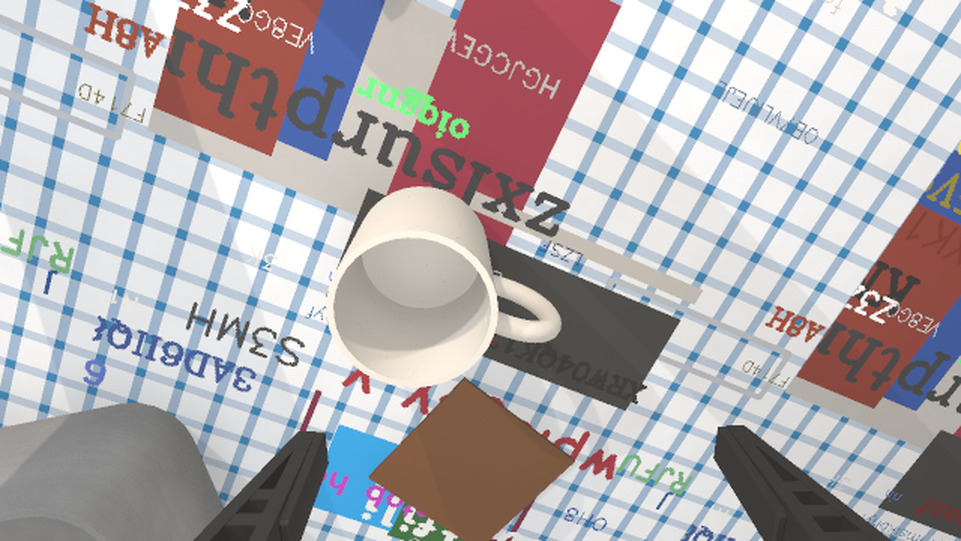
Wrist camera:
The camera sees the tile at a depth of 368 mm.
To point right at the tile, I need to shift 12 mm to the left and 156 mm down.
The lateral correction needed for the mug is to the left.
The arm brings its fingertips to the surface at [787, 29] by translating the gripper 144 mm to the right, 96 mm up and 200 mm forward.
